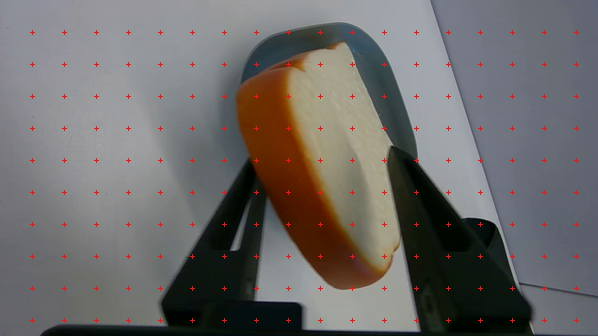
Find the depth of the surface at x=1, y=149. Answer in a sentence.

The camera is 11.9 centimetres from the surface at x=1, y=149.

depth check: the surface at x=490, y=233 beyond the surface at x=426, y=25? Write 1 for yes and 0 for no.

0

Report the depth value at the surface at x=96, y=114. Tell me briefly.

Close to 14.2 centimetres.

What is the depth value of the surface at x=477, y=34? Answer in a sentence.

It's about 31.5 centimetres away.

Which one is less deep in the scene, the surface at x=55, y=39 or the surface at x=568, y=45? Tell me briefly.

The surface at x=55, y=39, it seems.

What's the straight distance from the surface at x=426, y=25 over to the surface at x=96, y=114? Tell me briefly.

About 36.1 centimetres, straight-line.

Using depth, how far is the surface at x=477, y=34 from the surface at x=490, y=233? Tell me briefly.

roughly 20.5 centimetres

